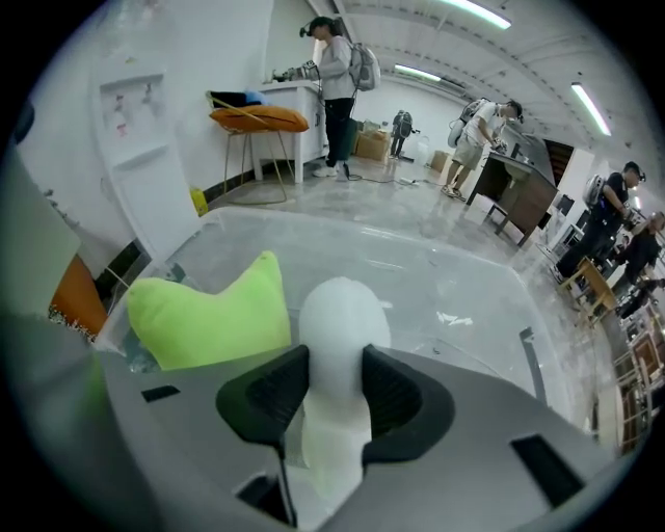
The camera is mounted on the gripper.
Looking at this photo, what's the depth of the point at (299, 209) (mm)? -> 899 millimetres
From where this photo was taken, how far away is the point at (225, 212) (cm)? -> 23.9 centimetres
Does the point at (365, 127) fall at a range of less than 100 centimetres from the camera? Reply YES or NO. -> NO
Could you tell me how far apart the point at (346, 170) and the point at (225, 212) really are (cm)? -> 155.5 centimetres
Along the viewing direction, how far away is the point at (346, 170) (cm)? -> 146.9 centimetres
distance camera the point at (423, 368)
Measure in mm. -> 68 millimetres
